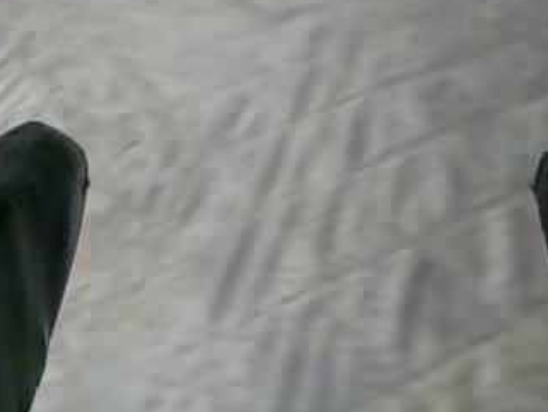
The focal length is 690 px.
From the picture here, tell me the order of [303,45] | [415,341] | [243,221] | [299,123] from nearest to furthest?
[415,341] < [243,221] < [299,123] < [303,45]

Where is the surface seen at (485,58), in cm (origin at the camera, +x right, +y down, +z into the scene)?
(23.6, -16.4, 76.0)

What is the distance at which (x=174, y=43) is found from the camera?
0.82 meters

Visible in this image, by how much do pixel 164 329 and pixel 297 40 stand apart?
1.385 feet

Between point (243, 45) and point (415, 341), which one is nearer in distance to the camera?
point (415, 341)

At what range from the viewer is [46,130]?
0.09 m

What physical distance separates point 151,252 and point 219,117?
0.19 metres

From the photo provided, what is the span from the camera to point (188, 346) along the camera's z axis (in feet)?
1.67

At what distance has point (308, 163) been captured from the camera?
647mm

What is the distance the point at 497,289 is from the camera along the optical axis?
0.53 m

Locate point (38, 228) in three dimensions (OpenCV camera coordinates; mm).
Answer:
(-28, 3, 83)

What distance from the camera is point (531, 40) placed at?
30.76 inches

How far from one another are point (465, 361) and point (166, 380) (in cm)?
20.6

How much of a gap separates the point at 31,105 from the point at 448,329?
19.90 inches

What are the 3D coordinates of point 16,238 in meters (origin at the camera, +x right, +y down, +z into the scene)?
(-0.028, 0.004, 0.076)

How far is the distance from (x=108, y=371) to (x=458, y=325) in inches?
9.93

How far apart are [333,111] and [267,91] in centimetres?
8.2

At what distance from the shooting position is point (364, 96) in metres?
0.72

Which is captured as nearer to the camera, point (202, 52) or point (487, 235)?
point (487, 235)

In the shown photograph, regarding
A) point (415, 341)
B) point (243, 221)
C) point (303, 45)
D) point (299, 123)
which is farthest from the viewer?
point (303, 45)

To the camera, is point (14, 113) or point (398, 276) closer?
point (398, 276)

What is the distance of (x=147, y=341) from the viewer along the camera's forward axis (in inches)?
20.32

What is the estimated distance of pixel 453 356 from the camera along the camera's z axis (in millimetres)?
492
